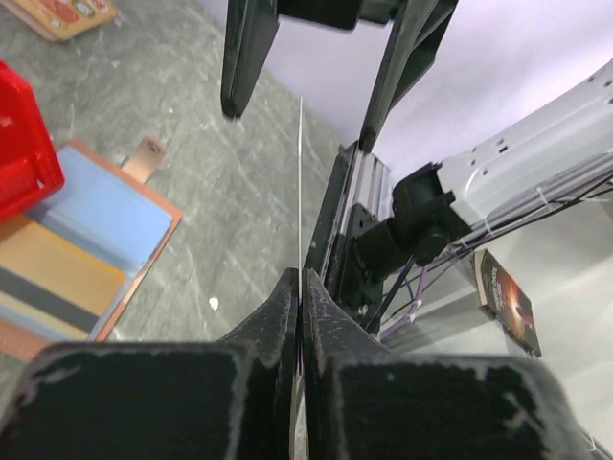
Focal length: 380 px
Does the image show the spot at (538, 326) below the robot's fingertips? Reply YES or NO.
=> YES
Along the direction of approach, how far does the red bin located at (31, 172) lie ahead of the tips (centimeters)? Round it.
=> 9 centimeters
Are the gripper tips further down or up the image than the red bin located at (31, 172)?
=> down
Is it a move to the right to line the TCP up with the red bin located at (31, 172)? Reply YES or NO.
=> NO
